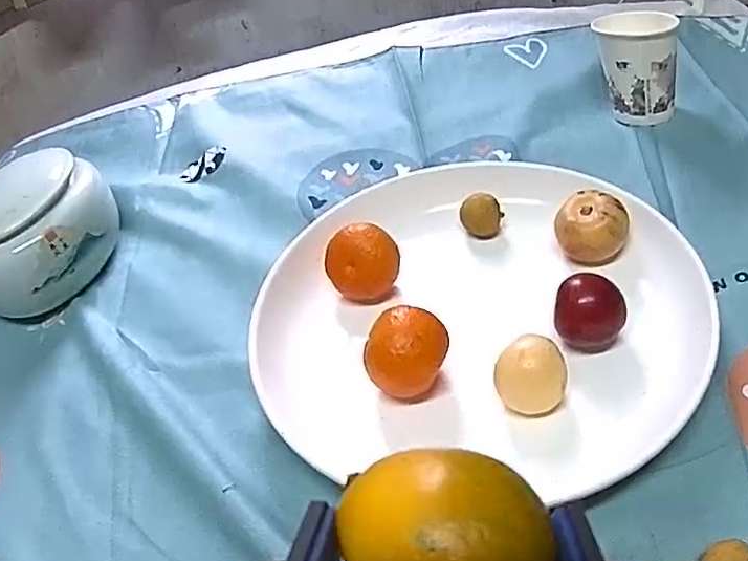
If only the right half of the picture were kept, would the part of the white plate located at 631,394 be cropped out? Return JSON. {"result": "no"}
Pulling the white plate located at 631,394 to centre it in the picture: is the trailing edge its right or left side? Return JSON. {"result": "right"}
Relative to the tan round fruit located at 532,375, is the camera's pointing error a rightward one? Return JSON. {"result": "no"}
